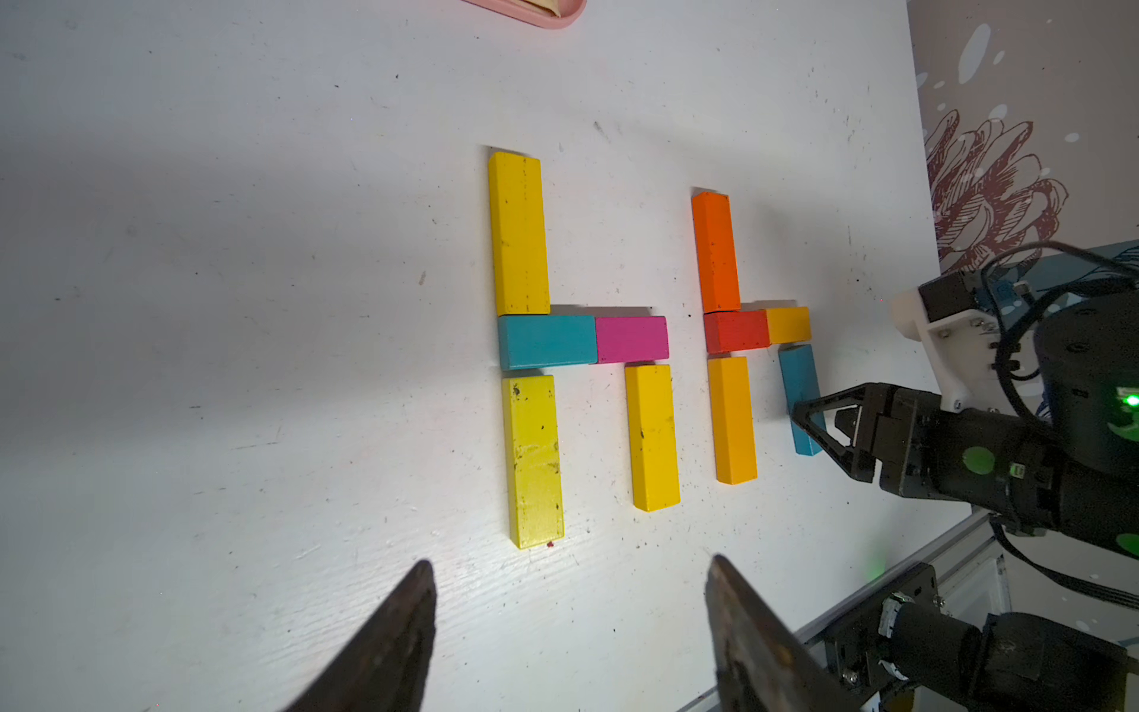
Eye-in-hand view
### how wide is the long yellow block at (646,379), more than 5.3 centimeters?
No.

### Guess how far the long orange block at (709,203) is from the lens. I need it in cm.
Estimated at 31.4 centimeters.

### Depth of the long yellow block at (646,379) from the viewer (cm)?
The long yellow block at (646,379) sits about 26.6 centimeters away.

